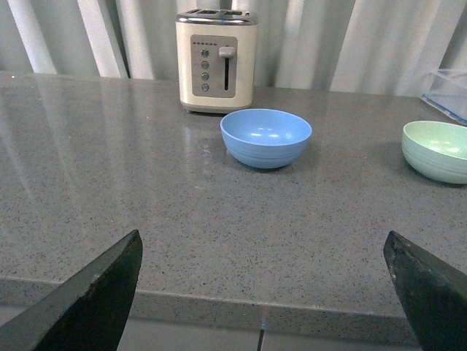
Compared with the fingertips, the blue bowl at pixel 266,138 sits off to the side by 4.8 centimeters to the right.
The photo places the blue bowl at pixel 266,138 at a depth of 49.4 centimeters.
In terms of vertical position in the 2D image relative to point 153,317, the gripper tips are further up.
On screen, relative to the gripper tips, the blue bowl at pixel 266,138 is higher.
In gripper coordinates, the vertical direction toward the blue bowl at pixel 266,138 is down.
